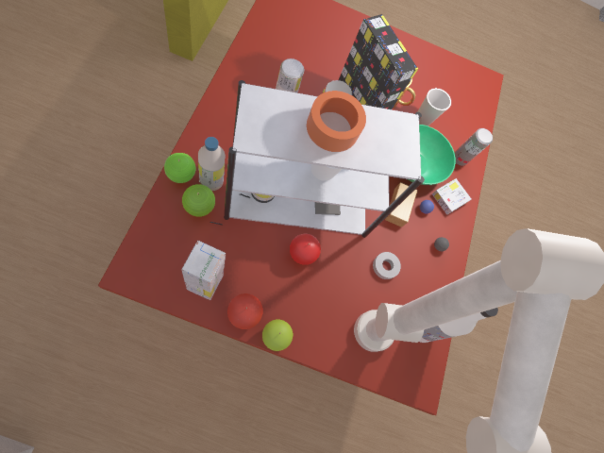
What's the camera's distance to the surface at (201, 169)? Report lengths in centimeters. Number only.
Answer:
105.0
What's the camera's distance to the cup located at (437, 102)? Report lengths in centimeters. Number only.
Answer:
131.1
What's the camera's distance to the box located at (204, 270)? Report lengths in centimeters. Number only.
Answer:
87.0
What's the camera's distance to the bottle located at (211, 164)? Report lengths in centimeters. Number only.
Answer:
101.4
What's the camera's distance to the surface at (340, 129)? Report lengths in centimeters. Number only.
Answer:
86.6
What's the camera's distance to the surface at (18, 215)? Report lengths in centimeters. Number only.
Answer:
164.9
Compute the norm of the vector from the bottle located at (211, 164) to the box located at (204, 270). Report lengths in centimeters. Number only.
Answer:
27.5
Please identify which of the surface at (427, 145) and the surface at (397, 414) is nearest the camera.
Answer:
surface at (427, 145)
